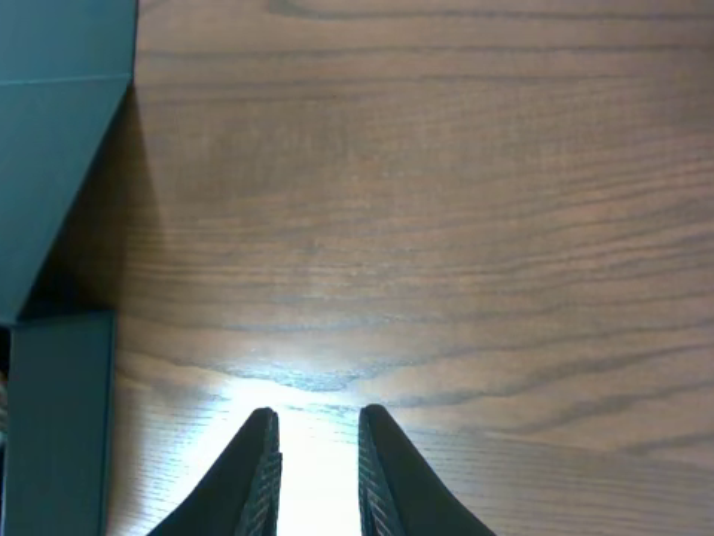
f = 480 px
Question: As seen in the photo, which lies farther from the camera: the table seen at [512, 224] or the surface at [186, 146]? Use a full sentence.
Answer: Comparing how far the table seen at [512, 224] and the surface at [186, 146] are from the camera, the farther is the surface at [186, 146].

